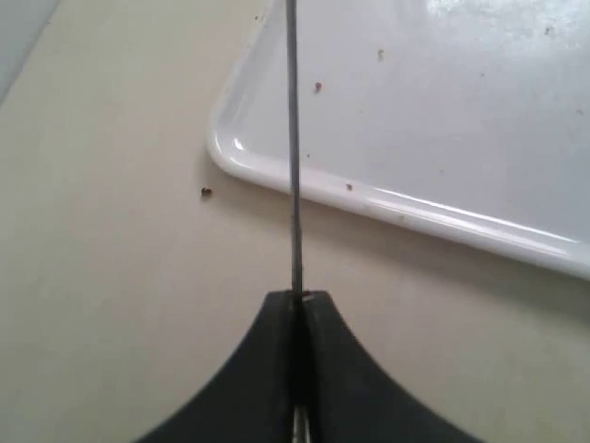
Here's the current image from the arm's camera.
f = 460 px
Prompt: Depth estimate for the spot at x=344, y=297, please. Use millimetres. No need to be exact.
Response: The depth is 217 mm.

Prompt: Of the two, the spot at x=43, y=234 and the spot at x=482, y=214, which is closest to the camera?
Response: The spot at x=482, y=214, I think.

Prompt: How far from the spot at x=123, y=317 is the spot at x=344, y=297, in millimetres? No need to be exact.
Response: Around 111 mm, point to point.

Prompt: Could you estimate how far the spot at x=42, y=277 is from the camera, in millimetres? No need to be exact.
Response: 254 mm, roughly.

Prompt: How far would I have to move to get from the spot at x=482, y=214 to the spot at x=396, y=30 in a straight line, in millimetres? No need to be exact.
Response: I get 118 mm.

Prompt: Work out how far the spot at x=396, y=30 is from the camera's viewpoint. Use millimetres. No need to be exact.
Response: Roughly 260 mm from the viewpoint.

